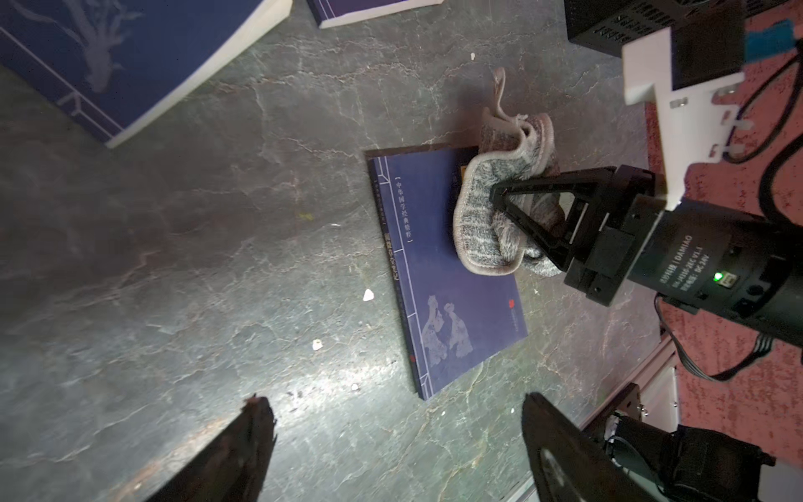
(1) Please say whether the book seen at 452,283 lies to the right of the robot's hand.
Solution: Yes
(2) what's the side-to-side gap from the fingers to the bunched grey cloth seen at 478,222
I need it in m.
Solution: Right: 0.066 metres
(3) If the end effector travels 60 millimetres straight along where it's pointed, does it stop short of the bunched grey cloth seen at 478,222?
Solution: Yes
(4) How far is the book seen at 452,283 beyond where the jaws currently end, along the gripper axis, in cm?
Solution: ~14.7 centimetres
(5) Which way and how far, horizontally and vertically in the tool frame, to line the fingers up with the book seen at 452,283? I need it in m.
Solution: Right: 0.048 metres and down: 0.049 metres
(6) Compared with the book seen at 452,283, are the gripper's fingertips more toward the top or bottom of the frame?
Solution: Bottom
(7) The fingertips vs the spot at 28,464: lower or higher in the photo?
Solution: Higher
